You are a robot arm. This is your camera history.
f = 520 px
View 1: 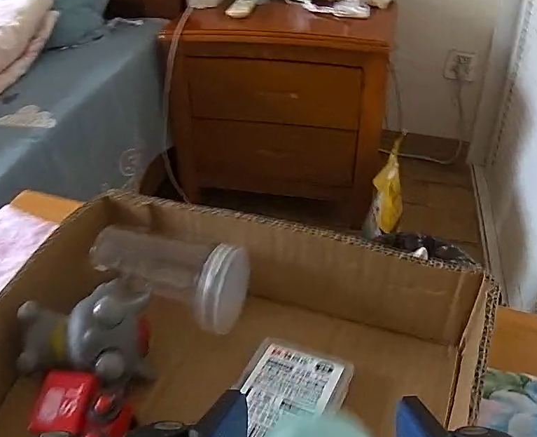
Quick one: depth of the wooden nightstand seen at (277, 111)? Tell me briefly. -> 110 cm from the camera.
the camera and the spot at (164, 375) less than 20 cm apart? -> no
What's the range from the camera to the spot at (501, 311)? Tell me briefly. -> Estimated at 33 cm.
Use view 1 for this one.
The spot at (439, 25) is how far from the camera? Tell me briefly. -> Around 127 cm.
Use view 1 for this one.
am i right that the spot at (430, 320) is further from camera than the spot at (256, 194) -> no
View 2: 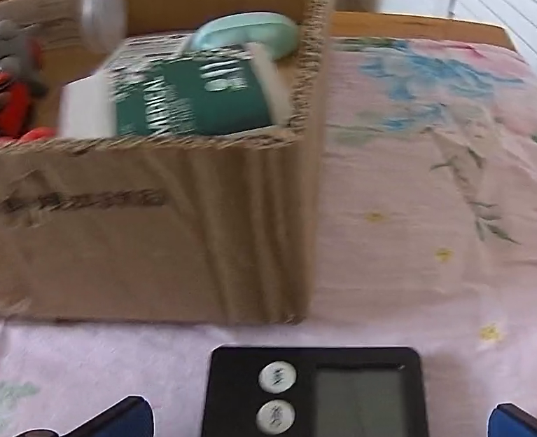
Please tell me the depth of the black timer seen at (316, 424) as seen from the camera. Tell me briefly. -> Depth: 14 cm.
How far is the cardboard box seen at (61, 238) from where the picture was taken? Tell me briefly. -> It's about 15 cm away.
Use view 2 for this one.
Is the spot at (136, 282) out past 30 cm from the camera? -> no
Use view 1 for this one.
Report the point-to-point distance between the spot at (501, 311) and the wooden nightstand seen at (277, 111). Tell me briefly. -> Roughly 83 cm in a straight line.
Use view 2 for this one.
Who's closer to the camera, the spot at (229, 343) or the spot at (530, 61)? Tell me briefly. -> The spot at (229, 343) is closer.
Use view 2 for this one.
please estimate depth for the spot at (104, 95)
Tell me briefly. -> Depth: 19 cm.
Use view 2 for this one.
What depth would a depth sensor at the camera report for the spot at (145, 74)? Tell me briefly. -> It's roughly 19 cm from the lens.
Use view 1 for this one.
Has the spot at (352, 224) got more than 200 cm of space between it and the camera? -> no
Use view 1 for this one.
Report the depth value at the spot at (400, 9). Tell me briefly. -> It's about 127 cm away.
